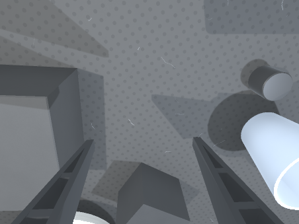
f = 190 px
[INFO] distance camera to the block near <150, 208> (mm): 199
[INFO] the box near <3, 133>/the cylinder near <270, 82> farther from lens: cylinder
[INFO] camera depth of the spot at pixel <21, 187> (mm): 155
